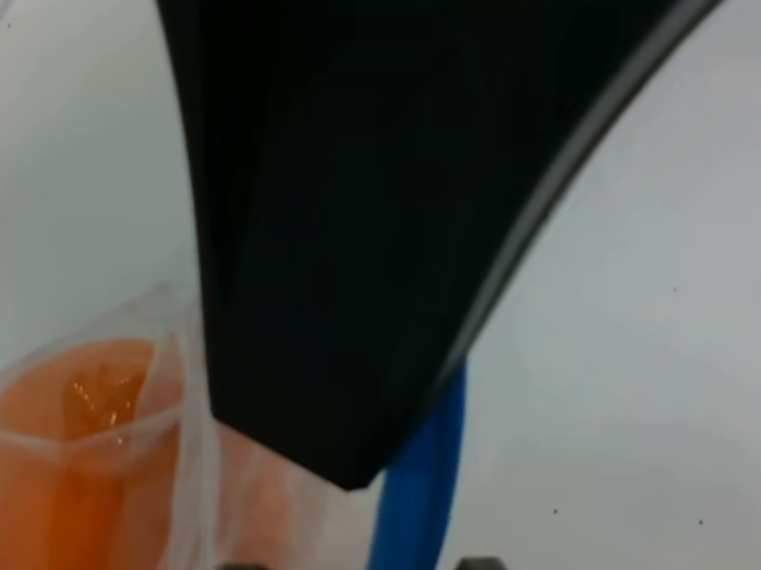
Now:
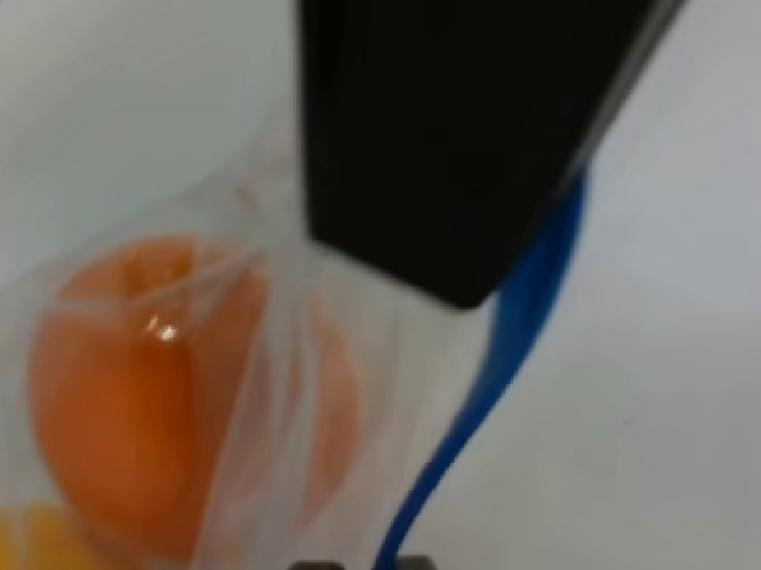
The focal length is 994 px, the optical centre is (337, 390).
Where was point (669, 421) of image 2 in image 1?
[560, 545]
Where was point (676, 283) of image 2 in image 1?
[569, 411]
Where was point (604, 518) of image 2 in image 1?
out of view
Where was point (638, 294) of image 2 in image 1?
[535, 420]
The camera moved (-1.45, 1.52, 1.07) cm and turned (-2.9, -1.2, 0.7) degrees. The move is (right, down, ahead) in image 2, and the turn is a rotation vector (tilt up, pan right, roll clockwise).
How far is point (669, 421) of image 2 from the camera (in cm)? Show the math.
Match in image 1: (560, 545)
Lens distortion: small
Without the rotation = (560, 545) rotated by (2.9, 1.2, -0.7) degrees = (582, 492)
Parallax in x = 582 - 669 = -87 px
Pixels from centre = 582 - 337 = 245 px
Depth = (focal length · move right - pixels from centre · move ahead) / parallax = (994 · (-1.45) - 245 · 1.07) / (-87) = (-1441.3 - 262.15) / (-87) = -1703.45 / (-87) = 19.6 cm
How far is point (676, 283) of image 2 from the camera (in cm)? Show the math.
Match in image 1: (569, 411)
Lens distortion: small
Without the rotation = (569, 411) rotated by (2.9, 1.2, -0.7) degrees = (591, 358)
Parallax in x = 591 - 676 = -85 px
Pixels from centre = 591 - 337 = 254 px
Depth = (focal length · move right - pixels from centre · move ahead) / parallax = (994 · (-1.45) - 254 · 1.07) / (-85) = (-1441.3 - 271.78) / (-85) = -1713.08 / (-85) = 20.2 cm
